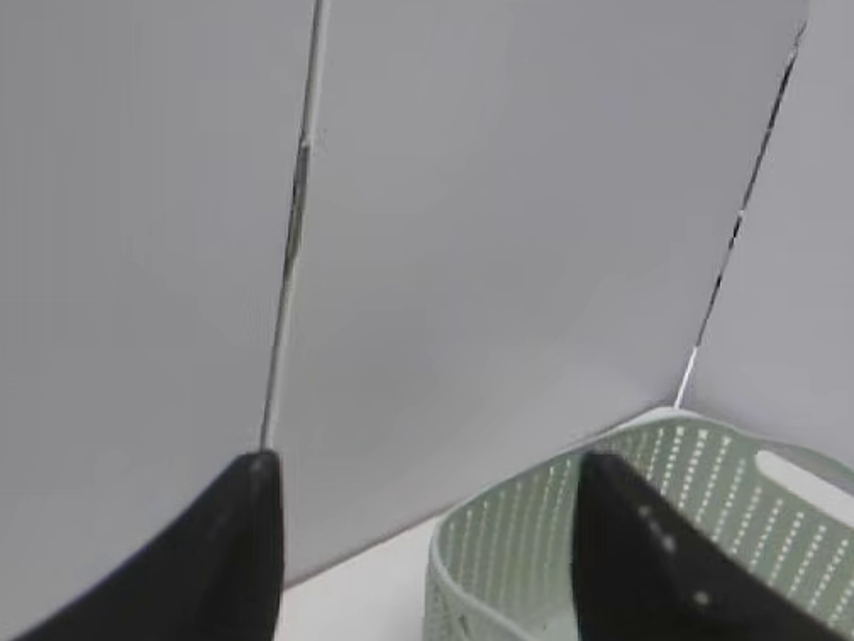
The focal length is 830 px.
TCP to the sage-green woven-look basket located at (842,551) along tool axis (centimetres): 21.1
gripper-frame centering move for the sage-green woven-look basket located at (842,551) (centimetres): 19.0 to the right and 16.9 down
